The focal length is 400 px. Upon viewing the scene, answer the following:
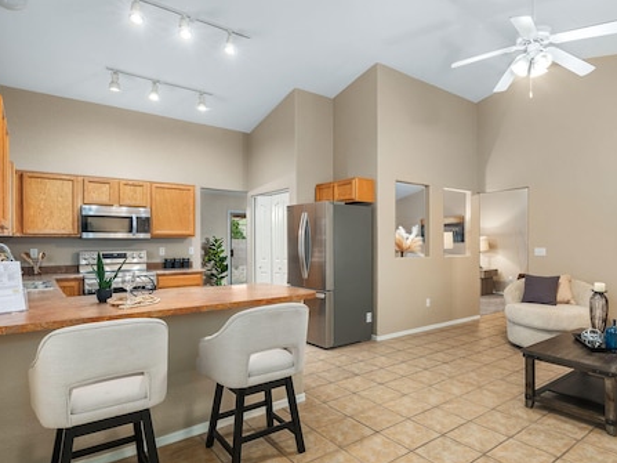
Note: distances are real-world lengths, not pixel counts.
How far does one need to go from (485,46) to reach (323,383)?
4302mm

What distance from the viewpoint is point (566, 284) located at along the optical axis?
15.3ft

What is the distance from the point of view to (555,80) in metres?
5.09

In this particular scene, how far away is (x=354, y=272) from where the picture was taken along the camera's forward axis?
4.97 meters

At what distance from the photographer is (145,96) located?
5.78 metres

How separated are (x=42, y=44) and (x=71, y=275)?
273 centimetres

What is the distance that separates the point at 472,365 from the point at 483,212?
6454 millimetres

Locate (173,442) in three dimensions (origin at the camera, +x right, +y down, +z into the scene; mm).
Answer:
(-871, 1389, 2643)

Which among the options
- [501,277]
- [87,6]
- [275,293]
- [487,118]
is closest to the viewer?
[275,293]

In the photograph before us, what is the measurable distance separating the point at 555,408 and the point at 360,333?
2.57 metres

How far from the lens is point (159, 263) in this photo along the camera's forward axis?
20.9 feet

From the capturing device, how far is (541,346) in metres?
2.94

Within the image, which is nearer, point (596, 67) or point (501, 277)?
point (596, 67)

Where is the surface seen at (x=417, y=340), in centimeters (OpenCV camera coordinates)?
(145, 145, 501)

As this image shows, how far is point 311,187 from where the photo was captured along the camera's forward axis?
5687 millimetres

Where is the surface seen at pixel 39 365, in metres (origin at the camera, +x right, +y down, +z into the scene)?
(-1.09, 0.56, 1.75)

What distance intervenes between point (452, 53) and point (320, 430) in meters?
4.58

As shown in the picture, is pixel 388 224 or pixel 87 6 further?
pixel 388 224

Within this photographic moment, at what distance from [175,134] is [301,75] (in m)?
2.32

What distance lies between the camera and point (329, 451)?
241cm

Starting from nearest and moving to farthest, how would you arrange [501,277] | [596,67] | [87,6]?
[87,6] → [596,67] → [501,277]

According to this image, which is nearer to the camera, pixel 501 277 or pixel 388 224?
pixel 388 224

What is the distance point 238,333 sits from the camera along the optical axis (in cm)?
214
